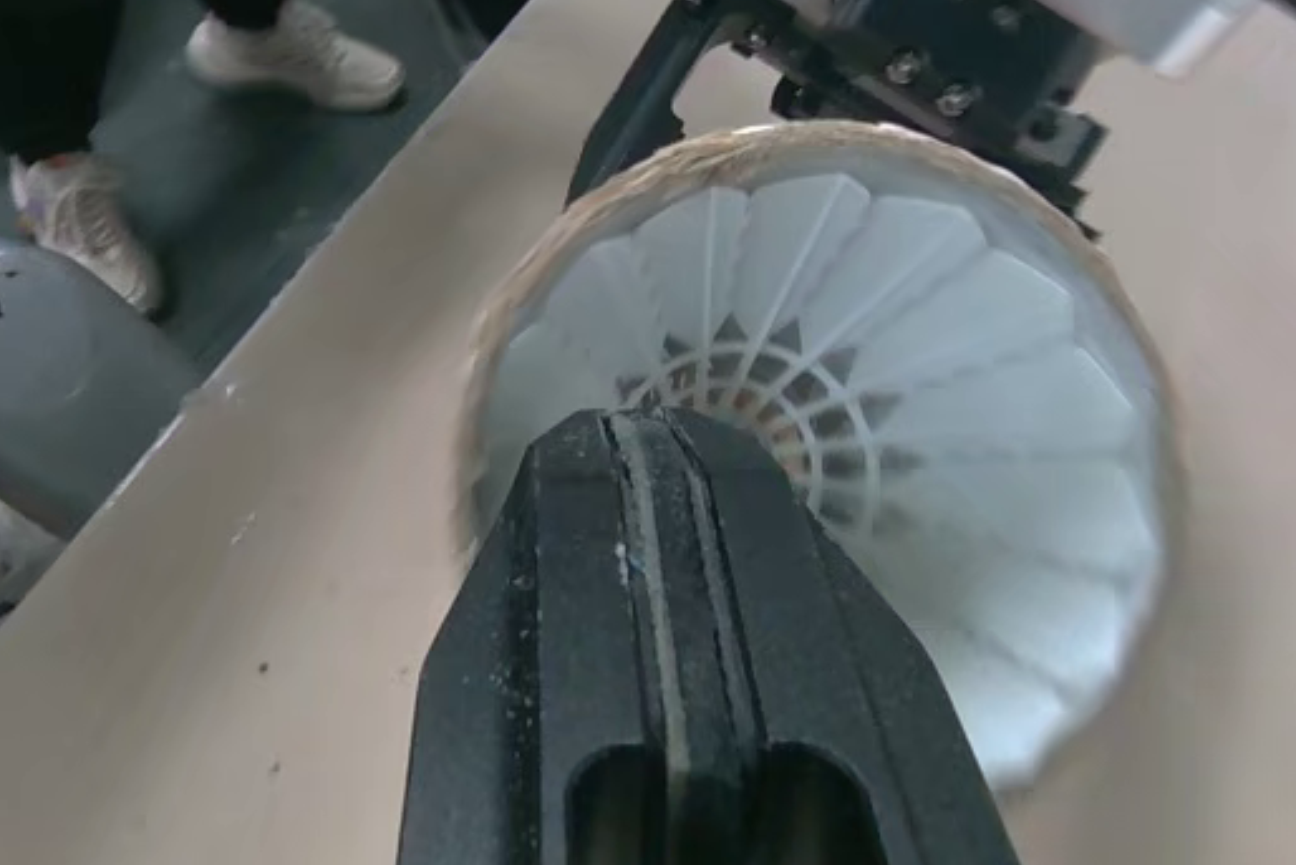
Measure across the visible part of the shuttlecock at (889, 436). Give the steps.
True size ≈ 7.4 cm
Opposite edges: (497, 288), (1169, 543)
Size in pixels = sqrt((1169 - 497)^2 + (543 - 288)^2) = 719 px
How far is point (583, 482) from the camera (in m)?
0.073
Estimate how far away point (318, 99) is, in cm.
125.3
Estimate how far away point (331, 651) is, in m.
0.201
